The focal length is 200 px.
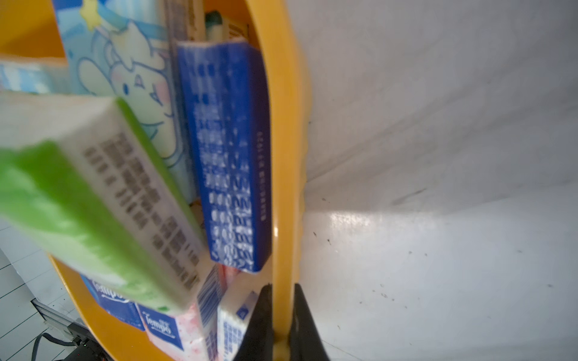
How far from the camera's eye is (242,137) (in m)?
0.062

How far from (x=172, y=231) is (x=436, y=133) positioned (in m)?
0.111

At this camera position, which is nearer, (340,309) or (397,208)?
(397,208)

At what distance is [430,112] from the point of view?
0.277 ft

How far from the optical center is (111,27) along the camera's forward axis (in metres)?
0.061

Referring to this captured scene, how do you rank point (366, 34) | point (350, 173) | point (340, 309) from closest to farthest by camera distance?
point (366, 34)
point (350, 173)
point (340, 309)

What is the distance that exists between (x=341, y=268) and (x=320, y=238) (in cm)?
2.3

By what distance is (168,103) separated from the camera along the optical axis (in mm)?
64

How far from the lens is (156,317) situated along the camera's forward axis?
0.107m

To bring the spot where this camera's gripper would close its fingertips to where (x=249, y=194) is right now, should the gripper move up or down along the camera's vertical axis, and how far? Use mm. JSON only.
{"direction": "up", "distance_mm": 46}

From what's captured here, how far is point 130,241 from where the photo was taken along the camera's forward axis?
60 mm

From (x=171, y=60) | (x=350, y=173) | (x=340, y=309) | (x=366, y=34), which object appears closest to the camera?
(x=171, y=60)

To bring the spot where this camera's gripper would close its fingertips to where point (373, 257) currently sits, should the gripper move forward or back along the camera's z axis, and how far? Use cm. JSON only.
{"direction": "forward", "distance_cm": 2.2}

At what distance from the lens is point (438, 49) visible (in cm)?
7.7

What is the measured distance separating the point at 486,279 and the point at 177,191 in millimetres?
146

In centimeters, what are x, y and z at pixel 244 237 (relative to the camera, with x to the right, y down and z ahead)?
(-1.4, 1.9, 7.4)

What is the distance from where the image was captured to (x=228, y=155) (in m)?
0.065

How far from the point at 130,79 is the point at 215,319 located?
0.359 feet

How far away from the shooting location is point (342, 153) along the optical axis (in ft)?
0.340

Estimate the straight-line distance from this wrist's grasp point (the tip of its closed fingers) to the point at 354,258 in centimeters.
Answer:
5.2

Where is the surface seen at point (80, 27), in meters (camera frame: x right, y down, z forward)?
(-0.065, -0.046, 0.065)

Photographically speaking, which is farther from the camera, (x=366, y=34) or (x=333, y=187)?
(x=333, y=187)

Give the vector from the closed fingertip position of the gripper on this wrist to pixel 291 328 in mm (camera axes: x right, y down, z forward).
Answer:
(3, -3, -25)

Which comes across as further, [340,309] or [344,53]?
[340,309]

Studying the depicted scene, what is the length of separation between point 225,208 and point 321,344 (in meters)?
0.051

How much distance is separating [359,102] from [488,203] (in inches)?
2.73

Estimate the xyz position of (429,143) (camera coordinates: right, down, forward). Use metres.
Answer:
(0.065, -0.015, 0.088)
